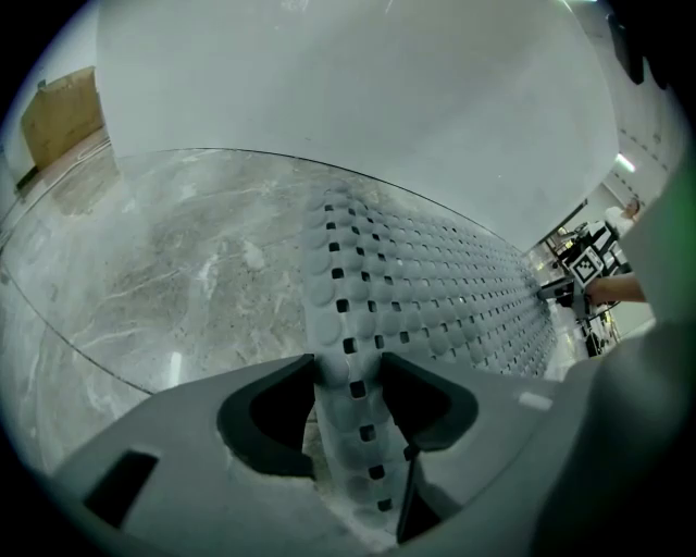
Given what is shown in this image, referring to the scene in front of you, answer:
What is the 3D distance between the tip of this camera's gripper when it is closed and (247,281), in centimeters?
10.6

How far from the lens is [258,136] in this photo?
0.21m

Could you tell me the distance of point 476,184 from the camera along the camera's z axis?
0.917 feet

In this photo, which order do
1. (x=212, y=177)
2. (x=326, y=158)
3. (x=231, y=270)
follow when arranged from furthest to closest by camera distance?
(x=326, y=158) → (x=212, y=177) → (x=231, y=270)

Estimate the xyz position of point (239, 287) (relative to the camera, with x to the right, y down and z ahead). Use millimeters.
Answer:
(-90, 10, 122)

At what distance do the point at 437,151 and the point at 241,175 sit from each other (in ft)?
1.08

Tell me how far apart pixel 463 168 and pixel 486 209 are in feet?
0.51

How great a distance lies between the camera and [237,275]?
0.13 m

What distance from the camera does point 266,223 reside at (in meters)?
0.16

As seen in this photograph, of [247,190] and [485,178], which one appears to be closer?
[247,190]

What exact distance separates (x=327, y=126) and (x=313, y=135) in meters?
0.03

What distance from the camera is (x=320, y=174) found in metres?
0.24

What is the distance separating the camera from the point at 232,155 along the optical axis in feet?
0.66

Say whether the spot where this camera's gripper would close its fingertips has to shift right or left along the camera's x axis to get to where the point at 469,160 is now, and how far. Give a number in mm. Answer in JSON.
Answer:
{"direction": "right", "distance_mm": 230}

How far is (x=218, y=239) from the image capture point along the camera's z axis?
0.13 metres

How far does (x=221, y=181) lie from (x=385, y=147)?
0.868 feet

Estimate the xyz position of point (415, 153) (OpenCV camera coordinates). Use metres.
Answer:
(0.124, -0.222, 0.245)

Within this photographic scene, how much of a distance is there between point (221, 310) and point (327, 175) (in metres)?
0.24

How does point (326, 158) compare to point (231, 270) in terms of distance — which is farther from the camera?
point (326, 158)

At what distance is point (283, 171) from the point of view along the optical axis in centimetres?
21.6

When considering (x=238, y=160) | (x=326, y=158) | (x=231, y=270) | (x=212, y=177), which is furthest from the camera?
(x=326, y=158)

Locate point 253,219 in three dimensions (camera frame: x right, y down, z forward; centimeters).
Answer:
(-10.1, -6.1, 15.8)

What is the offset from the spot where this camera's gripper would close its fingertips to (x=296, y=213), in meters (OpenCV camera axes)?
(-0.068, -0.126, 0.070)

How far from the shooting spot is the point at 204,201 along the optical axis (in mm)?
147

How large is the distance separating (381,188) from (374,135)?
0.307 feet
